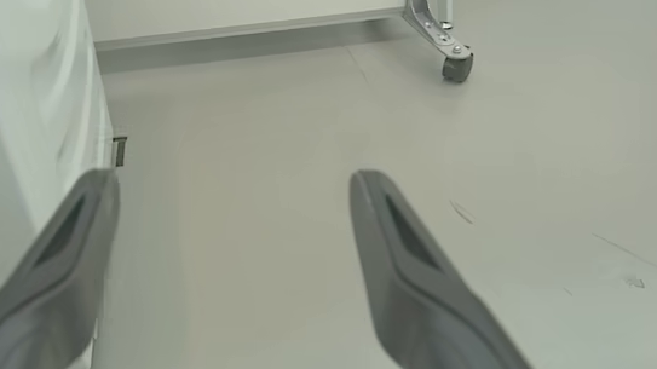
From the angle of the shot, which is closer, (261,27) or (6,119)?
(6,119)

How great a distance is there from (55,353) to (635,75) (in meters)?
1.201

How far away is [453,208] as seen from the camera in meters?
0.832

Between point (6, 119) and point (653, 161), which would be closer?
point (6, 119)

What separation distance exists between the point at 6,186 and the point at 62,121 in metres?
0.162

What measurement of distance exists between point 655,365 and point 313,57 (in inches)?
28.60

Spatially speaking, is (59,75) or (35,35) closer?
(35,35)

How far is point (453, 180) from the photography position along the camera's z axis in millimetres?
877

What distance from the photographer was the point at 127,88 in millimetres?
1040

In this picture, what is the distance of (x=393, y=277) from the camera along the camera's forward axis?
90mm

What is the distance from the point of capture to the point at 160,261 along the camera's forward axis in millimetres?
720

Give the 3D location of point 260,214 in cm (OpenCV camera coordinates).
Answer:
(-9.0, 4.1, 79.9)

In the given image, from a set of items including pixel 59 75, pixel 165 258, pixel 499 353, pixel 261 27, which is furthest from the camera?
pixel 261 27

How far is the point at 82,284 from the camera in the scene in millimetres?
79

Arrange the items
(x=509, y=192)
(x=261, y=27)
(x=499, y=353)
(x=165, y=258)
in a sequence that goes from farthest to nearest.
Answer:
(x=261, y=27)
(x=509, y=192)
(x=165, y=258)
(x=499, y=353)

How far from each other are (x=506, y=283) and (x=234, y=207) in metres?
0.341

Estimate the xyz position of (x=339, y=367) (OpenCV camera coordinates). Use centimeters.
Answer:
(0.8, 18.3, 62.9)

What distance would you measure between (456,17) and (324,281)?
79.2cm

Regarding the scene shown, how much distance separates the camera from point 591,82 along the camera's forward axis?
1.095 m

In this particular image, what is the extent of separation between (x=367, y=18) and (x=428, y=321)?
1.138 meters

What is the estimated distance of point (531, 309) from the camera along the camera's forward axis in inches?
27.98

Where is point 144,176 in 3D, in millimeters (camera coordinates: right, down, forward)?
(-267, -10, 845)

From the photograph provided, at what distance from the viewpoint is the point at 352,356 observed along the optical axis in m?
0.642
